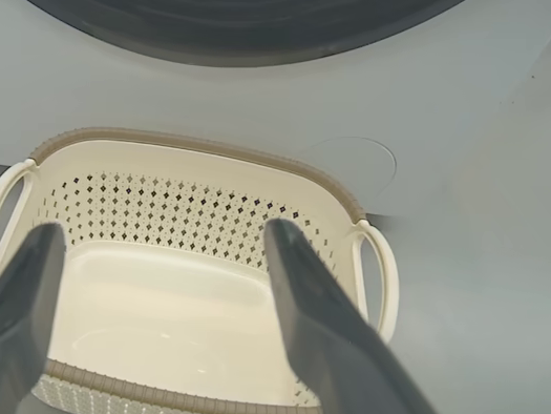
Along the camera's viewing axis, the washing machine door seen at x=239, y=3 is 33.7 cm out.
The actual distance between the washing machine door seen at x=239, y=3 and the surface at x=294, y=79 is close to 10.8 cm.
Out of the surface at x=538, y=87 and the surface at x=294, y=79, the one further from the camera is the surface at x=538, y=87.
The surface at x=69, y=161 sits 40.9 cm from the camera.
